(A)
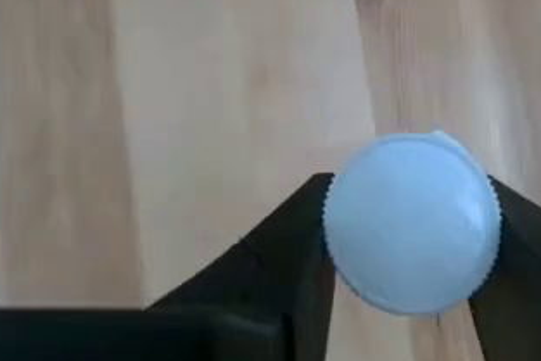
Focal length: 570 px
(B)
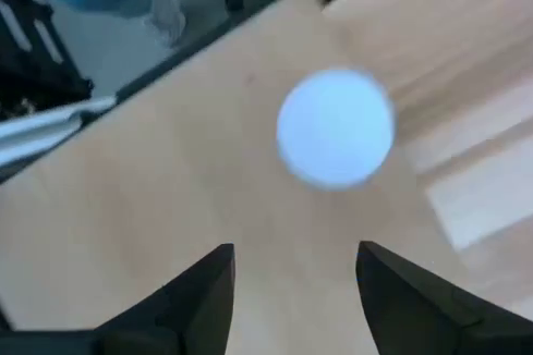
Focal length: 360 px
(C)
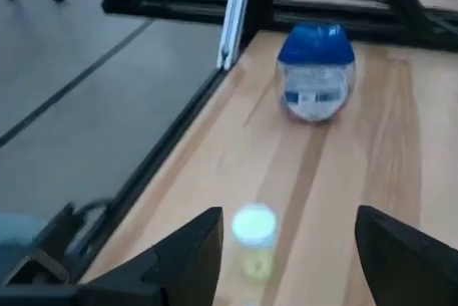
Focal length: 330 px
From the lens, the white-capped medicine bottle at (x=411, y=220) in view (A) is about 9 centimetres away.
